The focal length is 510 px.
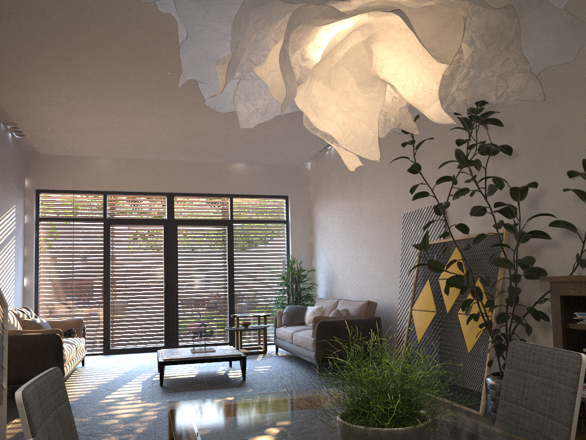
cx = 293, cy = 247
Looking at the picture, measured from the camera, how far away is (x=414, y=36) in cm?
117

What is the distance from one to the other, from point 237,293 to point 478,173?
18.9ft

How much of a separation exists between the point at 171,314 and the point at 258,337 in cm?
165

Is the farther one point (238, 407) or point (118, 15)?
point (118, 15)

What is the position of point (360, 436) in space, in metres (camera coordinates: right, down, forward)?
(0.16, 0.44, 1.19)

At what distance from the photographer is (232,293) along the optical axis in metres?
9.61

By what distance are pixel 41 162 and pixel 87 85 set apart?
376 cm

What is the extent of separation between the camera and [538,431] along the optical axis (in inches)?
68.4

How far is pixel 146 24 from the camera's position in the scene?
14.3ft

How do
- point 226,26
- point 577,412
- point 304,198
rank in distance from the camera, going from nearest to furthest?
point 226,26 < point 577,412 < point 304,198

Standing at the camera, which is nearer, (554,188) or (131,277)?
(554,188)

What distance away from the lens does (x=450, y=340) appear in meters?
5.48

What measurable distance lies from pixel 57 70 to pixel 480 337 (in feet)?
16.6

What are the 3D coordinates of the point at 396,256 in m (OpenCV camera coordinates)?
(1.36, 0.11, 6.64)

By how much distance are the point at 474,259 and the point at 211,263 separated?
5.66m

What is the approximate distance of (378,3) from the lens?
1.10 metres

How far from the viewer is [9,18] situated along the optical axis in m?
4.22

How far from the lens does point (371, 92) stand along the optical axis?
3.73 feet

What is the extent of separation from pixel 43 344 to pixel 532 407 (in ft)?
17.0

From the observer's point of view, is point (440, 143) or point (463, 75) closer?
point (463, 75)

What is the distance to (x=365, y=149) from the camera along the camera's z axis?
1.20m

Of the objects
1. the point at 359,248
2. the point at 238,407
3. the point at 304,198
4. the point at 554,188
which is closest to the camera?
the point at 238,407

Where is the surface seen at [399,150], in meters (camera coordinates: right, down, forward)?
(1.38, -1.26, 6.55)
